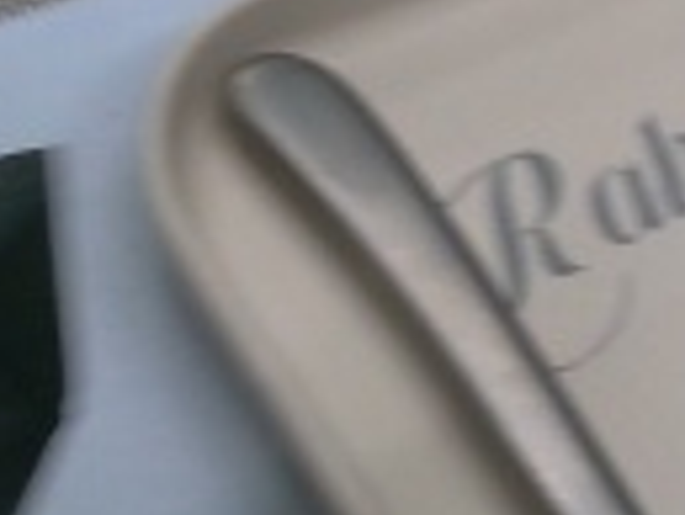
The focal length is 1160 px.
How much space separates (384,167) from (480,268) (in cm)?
1.9

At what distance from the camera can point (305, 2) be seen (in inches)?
6.65

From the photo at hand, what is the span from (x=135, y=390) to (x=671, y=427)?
0.069 metres

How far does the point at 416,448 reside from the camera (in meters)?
0.140

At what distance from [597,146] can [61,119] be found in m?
0.079

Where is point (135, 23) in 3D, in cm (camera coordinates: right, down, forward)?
(-3.2, -3.6, 17.7)

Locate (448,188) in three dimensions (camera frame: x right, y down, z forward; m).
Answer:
(0.015, -0.010, 0.164)

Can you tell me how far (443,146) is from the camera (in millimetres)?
169

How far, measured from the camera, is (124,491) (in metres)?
0.138

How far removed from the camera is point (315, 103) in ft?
0.530

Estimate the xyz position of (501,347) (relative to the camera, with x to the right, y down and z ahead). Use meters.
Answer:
(0.020, 0.011, 0.145)

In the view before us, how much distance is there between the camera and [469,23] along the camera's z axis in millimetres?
183

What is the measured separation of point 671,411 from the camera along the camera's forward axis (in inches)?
5.92

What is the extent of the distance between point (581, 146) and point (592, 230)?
1.6 centimetres

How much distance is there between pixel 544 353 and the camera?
147 mm

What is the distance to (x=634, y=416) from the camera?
0.489 feet
